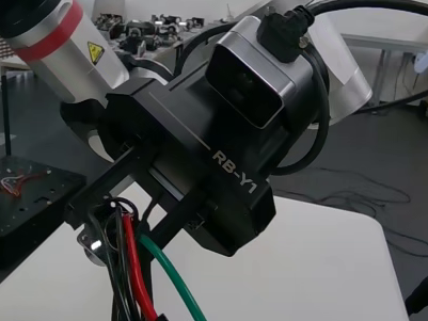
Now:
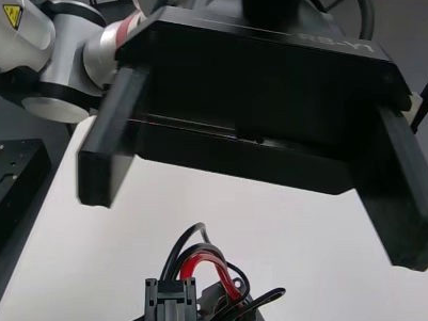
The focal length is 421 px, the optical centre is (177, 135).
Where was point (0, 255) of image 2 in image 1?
[7, 269]
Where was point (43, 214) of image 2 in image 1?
[53, 238]
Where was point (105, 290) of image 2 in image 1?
out of view
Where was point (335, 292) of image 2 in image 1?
out of view
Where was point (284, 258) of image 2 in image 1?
out of view
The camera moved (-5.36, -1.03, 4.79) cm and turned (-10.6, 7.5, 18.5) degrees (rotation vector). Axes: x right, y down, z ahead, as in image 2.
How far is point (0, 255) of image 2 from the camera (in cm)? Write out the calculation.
Match in image 1: (7, 269)
Lens distortion: small
Without the rotation = (7, 269) rotated by (10.6, -7.5, -18.5) degrees = (-9, 248)
Shift in x = -9 − 0 = -9 px, too small to triangulate
Depth by eye ≈ 180.5 cm
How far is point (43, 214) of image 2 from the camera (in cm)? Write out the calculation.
Match in image 1: (53, 238)
Lens distortion: small
Without the rotation = (53, 238) rotated by (10.6, -7.5, -18.5) degrees = (25, 205)
Shift in x = 25 − 43 = -18 px
Pixels from centre = 25 − 177 = -152 px
Depth = (focal length × move right − pixels from centre × move ahead) ÷ shift = (421 × (-5.36) − (-152) × 4.79) ÷ (-18) = (-2256.56 − (-728.08)) ÷ (-18) = -1528.48 ÷ (-18) = 84.9 cm
